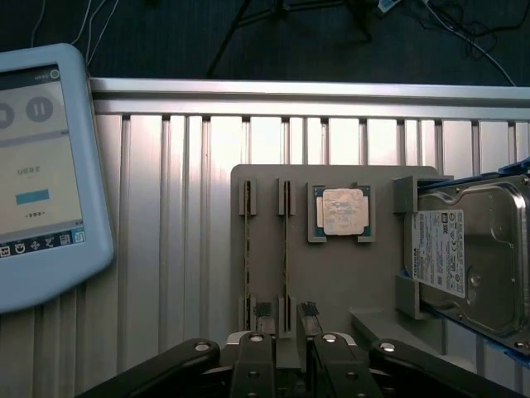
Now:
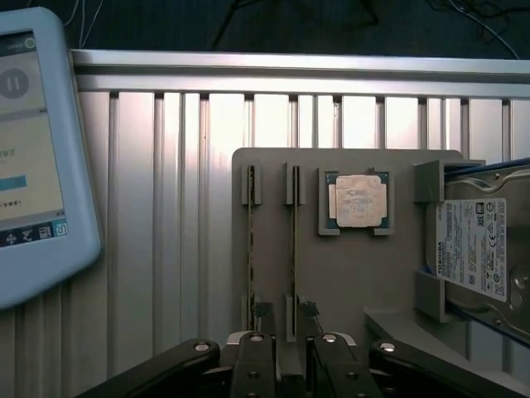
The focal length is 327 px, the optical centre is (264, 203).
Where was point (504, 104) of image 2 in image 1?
[474, 125]
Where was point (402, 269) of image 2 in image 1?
[384, 272]
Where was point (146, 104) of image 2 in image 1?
[155, 125]
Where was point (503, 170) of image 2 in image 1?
[463, 185]
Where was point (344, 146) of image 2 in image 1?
[331, 162]
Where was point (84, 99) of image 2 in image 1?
[99, 122]
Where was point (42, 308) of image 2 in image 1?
[59, 309]
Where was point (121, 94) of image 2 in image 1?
[132, 116]
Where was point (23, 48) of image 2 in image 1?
[48, 78]
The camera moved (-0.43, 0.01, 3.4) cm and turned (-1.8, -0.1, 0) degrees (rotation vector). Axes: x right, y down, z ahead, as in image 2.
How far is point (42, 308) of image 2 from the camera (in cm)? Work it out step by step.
Same point in image 1: (59, 309)
Lens distortion: small
Without the rotation = (59, 309) rotated by (1.8, 0.1, 0) degrees = (62, 298)
Parallax in x = 62 - 42 = 20 px
Pixels from centre = 62 - 264 = -202 px
Depth = (focal length * move right - pixels from centre * move ahead) / parallax = (327 * (-0.43) - (-202) * 3.4) / 20 = (-140.61 - (-686.8)) / 20 = 546.19 / 20 = 27.3 cm
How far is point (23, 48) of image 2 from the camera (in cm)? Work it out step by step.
Same point in image 1: (48, 78)
Lens distortion: small
Without the rotation = (48, 78) rotated by (1.8, 0.1, 0) degrees = (46, 66)
Parallax in x = 46 - 23 = 23 px
Pixels from centre = 46 - 264 = -218 px
Depth = (focal length * move right - pixels from centre * move ahead) / parallax = (327 * (-0.43) - (-218) * 3.4) / 23 = (-140.61 - (-741.2)) / 23 = 600.59 / 23 = 26.1 cm
